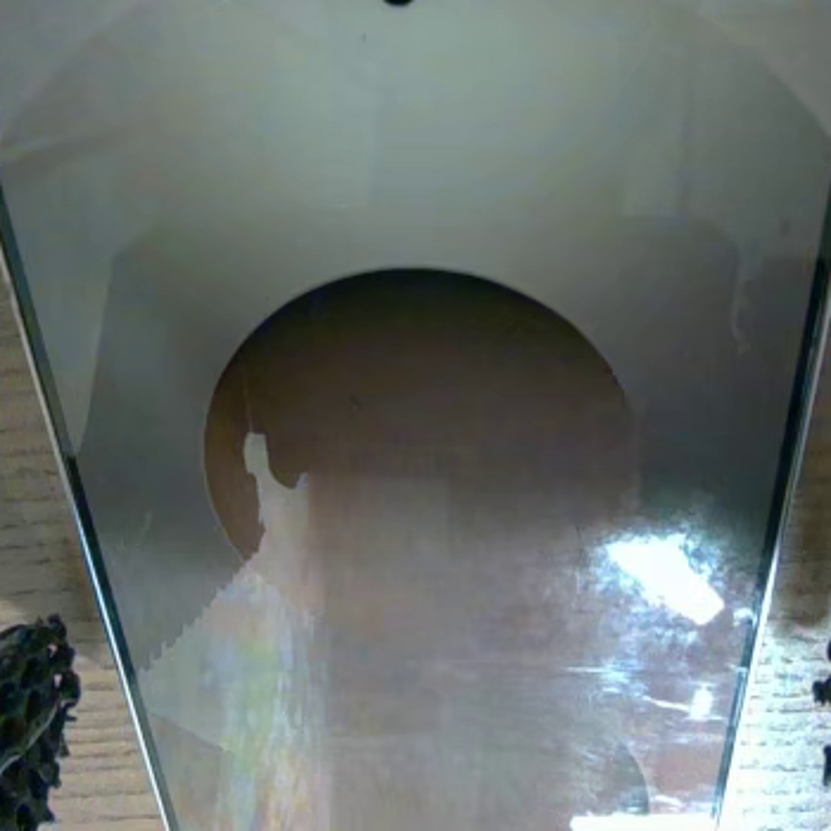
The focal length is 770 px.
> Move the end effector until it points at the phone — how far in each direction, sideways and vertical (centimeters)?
Left: 0.3 cm and up: 5.6 cm
